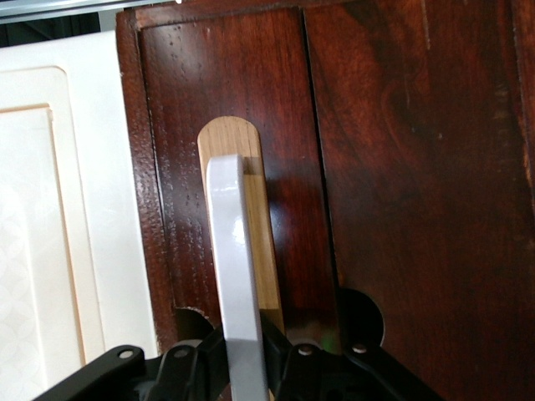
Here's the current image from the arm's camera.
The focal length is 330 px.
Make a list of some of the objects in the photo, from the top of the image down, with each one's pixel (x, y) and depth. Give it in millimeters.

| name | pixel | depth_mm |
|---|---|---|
| light wooden stick | [227, 134] | 149 |
| white decorative panel | [57, 171] | 167 |
| white decorative panel | [40, 343] | 173 |

